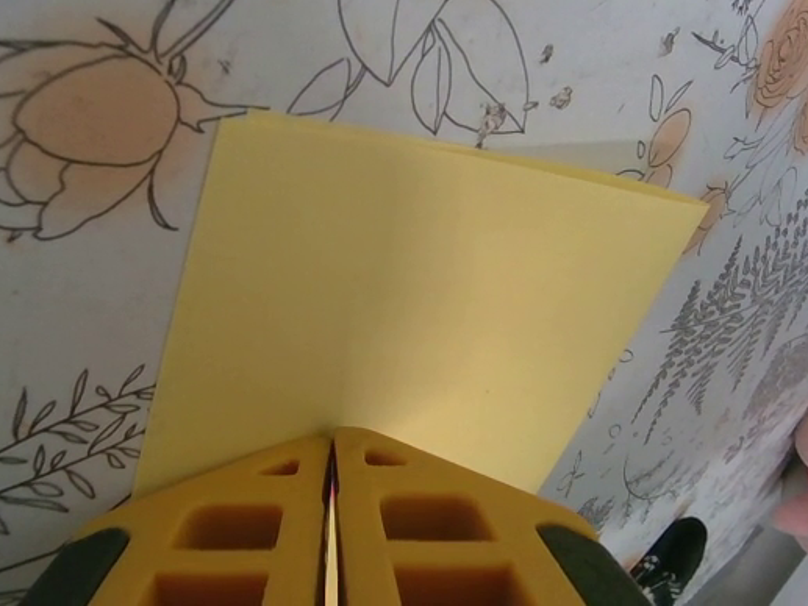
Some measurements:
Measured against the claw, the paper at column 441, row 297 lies right.
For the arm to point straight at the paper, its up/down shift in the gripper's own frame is 1 in up.
